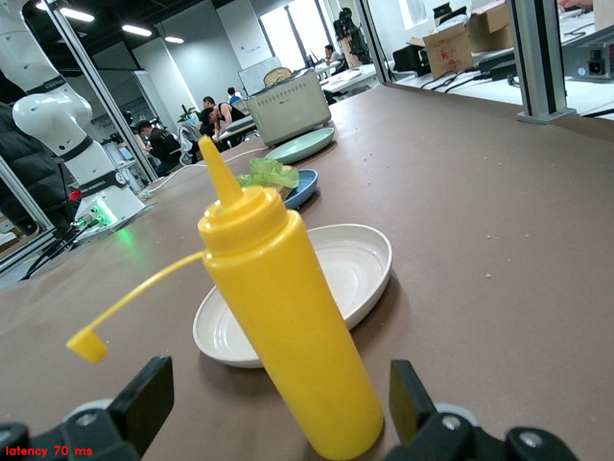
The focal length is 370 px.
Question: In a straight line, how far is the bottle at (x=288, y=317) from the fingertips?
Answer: 2.4 centimeters

